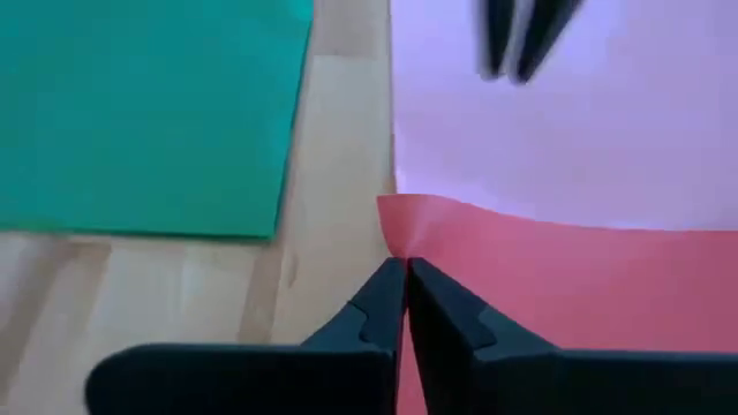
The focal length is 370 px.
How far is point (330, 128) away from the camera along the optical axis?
0.22m

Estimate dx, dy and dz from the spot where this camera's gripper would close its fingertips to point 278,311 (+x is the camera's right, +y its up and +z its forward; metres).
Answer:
(-0.056, -0.030, 0.071)

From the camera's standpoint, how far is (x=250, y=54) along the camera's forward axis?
0.793ft

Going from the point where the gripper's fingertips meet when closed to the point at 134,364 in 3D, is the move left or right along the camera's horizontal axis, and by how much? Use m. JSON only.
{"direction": "left", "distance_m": 0.032}

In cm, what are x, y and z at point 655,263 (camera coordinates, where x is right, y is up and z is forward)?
(15.3, -2.8, 19.9)

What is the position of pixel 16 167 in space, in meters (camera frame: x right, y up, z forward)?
(-0.194, 0.024, 0.202)

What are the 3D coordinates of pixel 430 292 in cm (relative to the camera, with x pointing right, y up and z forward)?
(1.3, -1.7, 8.0)

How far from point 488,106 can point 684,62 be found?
0.15 metres

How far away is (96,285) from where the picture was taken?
181 mm

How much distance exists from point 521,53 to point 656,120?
203mm

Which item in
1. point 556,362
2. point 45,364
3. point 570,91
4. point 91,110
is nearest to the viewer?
point 556,362

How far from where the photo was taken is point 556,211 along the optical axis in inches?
8.24

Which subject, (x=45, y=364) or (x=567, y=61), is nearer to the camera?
(x=45, y=364)

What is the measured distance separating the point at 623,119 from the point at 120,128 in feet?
1.01

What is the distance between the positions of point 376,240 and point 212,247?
0.09 metres

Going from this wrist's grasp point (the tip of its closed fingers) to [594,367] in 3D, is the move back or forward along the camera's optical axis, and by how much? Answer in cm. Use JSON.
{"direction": "back", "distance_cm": 7.5}

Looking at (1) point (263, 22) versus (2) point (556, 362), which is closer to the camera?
(2) point (556, 362)

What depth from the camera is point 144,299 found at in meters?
0.18

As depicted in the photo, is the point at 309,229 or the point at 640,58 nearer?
the point at 309,229

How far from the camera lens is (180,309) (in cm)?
17.9

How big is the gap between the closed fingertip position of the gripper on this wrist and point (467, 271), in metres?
0.09

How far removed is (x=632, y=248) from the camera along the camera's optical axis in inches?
7.96

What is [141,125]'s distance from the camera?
0.22m

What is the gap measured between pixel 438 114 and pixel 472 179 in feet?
0.16

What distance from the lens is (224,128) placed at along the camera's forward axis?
0.22 metres

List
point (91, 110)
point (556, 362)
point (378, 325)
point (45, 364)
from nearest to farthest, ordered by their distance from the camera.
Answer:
point (556, 362) → point (378, 325) → point (45, 364) → point (91, 110)

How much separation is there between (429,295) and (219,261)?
5.57 inches
